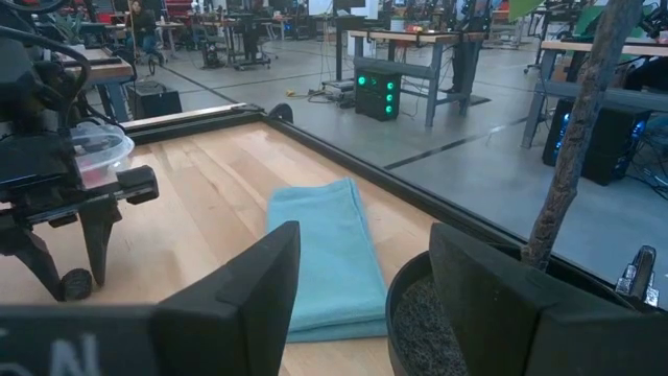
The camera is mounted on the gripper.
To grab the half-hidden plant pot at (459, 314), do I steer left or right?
Relative to the end effector, the half-hidden plant pot at (459, 314) falls on the right.
